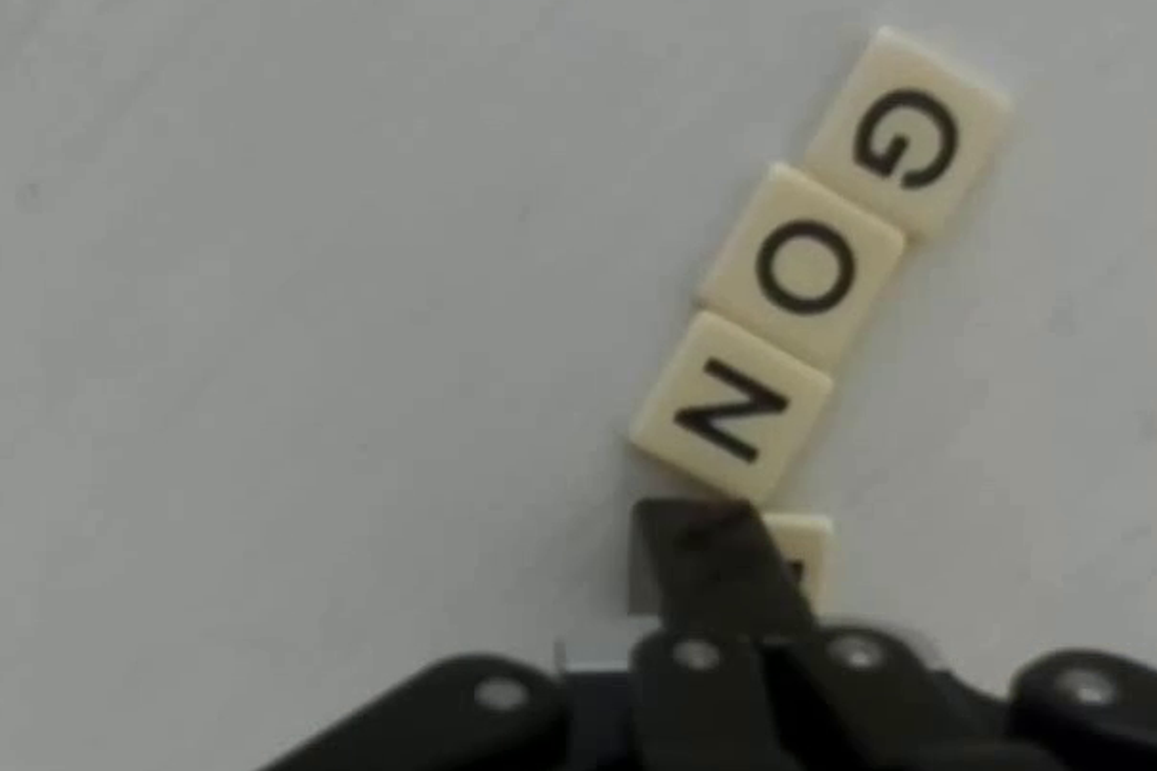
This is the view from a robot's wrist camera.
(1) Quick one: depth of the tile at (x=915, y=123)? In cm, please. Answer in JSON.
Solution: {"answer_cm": 16.4}
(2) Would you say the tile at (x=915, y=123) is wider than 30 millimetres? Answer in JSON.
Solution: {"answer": false}
